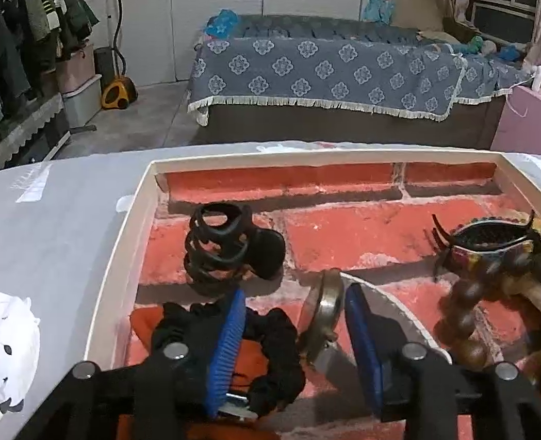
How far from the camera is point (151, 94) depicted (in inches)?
109.67

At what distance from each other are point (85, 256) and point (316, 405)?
18.0 centimetres

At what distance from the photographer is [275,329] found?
0.124 metres

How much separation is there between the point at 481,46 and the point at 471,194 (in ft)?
9.568

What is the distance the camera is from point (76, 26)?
1.581 metres

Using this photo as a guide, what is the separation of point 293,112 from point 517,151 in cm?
127.7

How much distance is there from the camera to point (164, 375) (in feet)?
0.227

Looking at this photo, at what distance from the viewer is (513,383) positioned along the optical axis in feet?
0.179

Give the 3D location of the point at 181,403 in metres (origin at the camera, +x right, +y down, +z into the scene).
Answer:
(-0.022, 0.044, 0.065)

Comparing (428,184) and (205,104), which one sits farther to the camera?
(205,104)

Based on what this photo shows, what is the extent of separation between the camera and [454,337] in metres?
0.147

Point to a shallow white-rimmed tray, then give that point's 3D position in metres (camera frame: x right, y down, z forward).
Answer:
[122,262], at (-0.086, 0.025, 0.168)

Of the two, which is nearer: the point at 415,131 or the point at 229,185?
the point at 229,185

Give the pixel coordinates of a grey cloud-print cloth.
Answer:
[9,241]

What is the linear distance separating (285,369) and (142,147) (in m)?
2.109

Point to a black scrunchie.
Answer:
(277, 349)

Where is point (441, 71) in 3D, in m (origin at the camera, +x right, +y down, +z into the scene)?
(0.810, -0.711, 1.244)

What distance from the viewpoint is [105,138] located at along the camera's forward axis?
2080 mm

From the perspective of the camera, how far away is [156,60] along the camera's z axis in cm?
281.4

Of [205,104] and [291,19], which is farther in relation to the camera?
[291,19]
